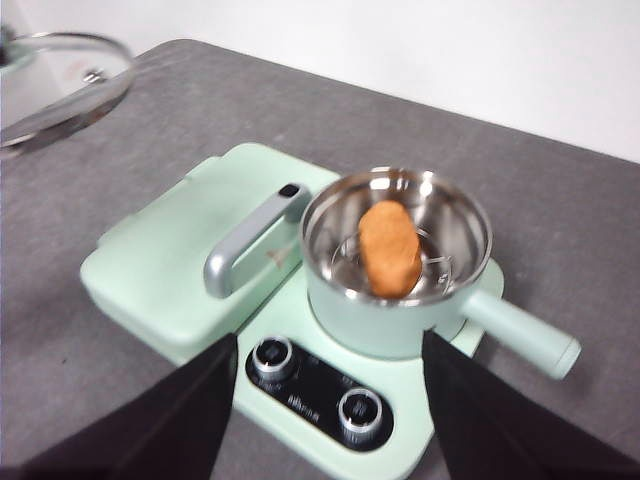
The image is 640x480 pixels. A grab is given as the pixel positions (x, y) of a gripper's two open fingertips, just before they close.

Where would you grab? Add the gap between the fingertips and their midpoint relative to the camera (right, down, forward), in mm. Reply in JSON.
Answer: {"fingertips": [[255, 340], [297, 383]], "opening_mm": 57, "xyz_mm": [-45, 104, 383]}

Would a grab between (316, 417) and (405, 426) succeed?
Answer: Yes

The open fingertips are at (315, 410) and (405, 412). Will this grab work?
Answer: Yes

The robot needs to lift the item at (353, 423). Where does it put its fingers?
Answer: [[325, 414], [395, 421]]

